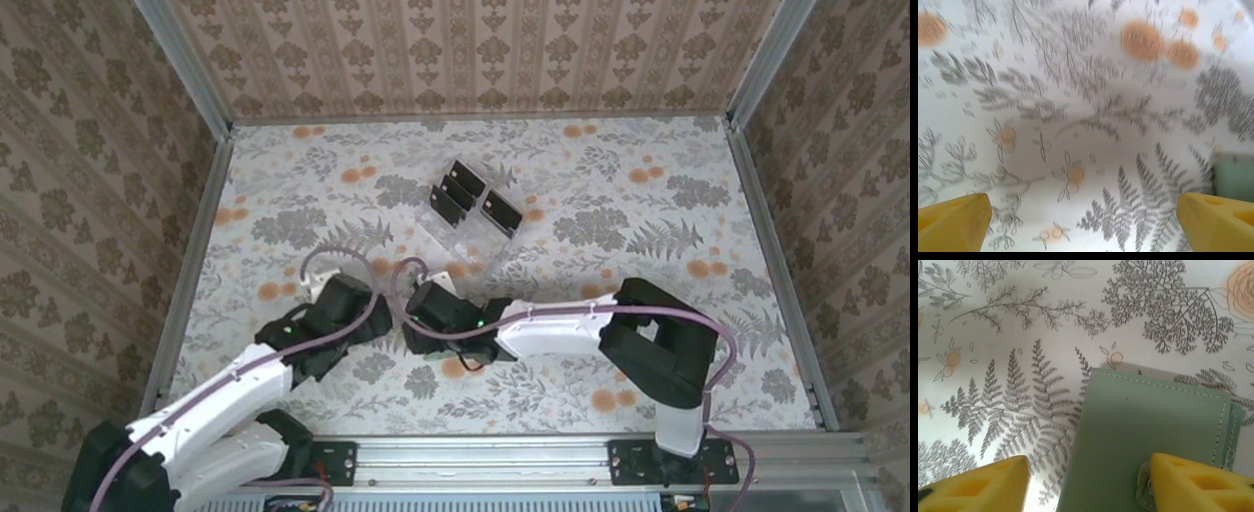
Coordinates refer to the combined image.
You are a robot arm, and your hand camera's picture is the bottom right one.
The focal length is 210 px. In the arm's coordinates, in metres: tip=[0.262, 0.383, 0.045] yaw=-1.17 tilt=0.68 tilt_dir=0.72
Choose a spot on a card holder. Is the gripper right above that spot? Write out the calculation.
Card holder: at (1149, 434)
Going straight down, the gripper lands at: (1095, 460)
Error right in the picture ≈ 0.027 m
Error up in the picture ≈ 0.013 m
Picture right, in the arm's axes = (cos(yaw), sin(yaw)) = (cos(-1.17), sin(-1.17)) = (0.390, -0.921)
Picture up, in the arm's axes = (-sin(yaw), cos(yaw)) = (0.921, 0.390)
Move = error right × picture right + error up × picture up = 0.027 × (0.390, -0.921) + 0.013 × (0.921, 0.390) = (0.023, -0.020) m
New position = tip + move = (0.262, 0.383) + (0.023, -0.020) = (0.285, 0.363) m
Length of the move = √(0.023² + (-0.020)²) = 0.030 m
Lined up (within 0.02 m)? 0.030 ≥ 0.02, so no
